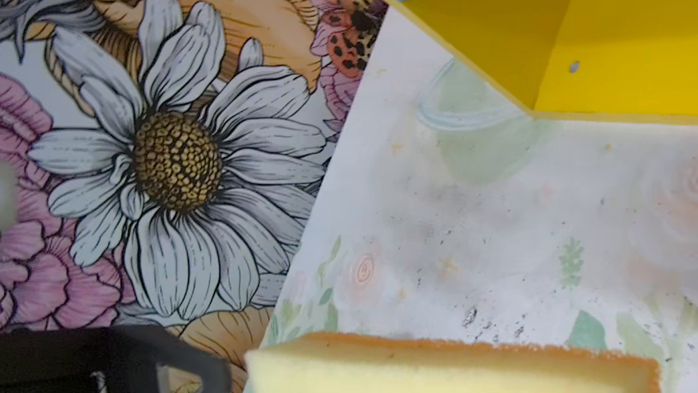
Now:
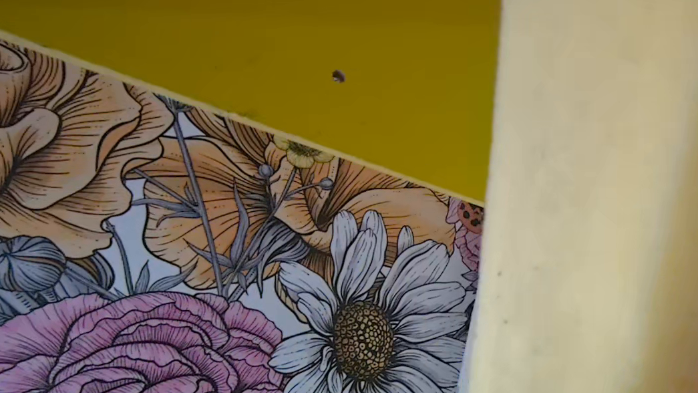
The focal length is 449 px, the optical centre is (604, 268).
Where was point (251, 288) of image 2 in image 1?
[4, 46]
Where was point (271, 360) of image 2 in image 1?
[32, 151]
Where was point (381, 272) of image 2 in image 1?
[213, 85]
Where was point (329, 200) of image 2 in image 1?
out of view
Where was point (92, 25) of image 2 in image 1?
out of view
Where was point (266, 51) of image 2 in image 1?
out of view
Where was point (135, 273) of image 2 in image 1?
out of view
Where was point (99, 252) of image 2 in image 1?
out of view
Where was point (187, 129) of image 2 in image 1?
out of view
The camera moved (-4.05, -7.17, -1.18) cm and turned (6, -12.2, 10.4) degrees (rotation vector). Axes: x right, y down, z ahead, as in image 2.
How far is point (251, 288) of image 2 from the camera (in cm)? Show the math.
Same point in image 1: (4, 46)
Lens distortion: small, but non-square pixels can throw off triangulation
Depth ≈ 54.5 cm
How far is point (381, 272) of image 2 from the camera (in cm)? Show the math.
Same point in image 1: (213, 85)
Lens distortion: small, but non-square pixels can throw off triangulation
Depth ≈ 63.9 cm
